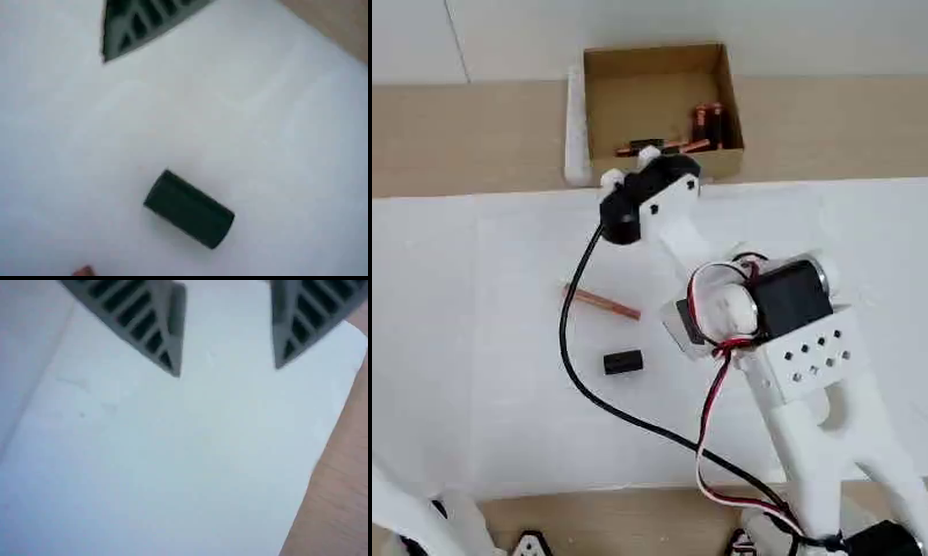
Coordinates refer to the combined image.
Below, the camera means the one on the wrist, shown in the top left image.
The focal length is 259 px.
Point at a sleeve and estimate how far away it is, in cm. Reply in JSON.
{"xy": [188, 208], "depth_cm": 22.3}
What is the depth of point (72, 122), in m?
0.25
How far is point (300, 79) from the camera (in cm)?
25.9
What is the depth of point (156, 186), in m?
0.23
